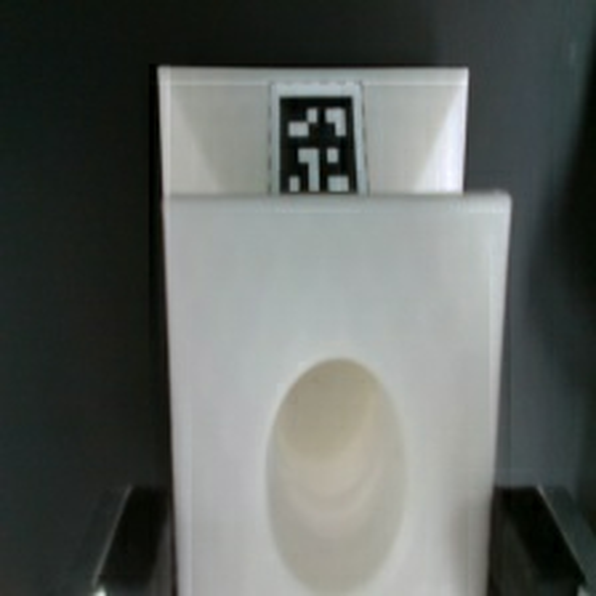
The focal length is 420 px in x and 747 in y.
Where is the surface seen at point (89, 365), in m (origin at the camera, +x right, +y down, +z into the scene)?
(-0.069, 0.013, 0.137)

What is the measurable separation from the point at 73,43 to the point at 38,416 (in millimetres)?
68

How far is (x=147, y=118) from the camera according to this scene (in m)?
0.13

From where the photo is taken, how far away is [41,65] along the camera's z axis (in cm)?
12.4

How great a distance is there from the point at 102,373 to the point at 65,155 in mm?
40

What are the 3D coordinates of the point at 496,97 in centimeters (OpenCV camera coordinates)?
(6.1, -3.5, 13.3)

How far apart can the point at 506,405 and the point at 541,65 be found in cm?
6.4

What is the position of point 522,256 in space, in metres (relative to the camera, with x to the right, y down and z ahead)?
(0.073, -0.007, 0.140)

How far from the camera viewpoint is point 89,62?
0.12 metres

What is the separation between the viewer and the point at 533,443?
0.15m

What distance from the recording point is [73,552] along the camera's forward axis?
14.5cm

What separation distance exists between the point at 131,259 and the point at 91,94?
0.03 meters

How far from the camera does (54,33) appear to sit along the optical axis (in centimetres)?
12.3

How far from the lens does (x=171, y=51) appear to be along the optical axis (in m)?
0.12

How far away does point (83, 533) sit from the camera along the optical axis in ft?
0.47

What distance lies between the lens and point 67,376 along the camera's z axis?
137 mm
